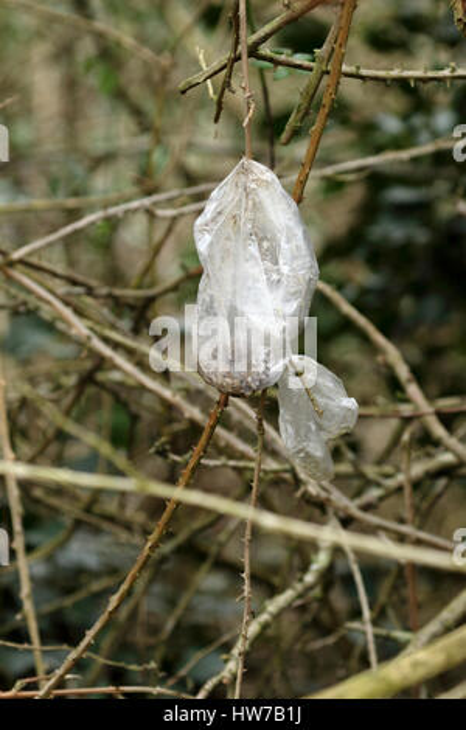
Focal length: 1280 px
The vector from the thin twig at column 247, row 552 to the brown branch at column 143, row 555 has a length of 3 in.
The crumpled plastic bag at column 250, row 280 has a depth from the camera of 34 in.
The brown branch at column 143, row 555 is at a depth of 35 in.
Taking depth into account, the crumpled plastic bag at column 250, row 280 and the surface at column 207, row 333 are 2 in apart.
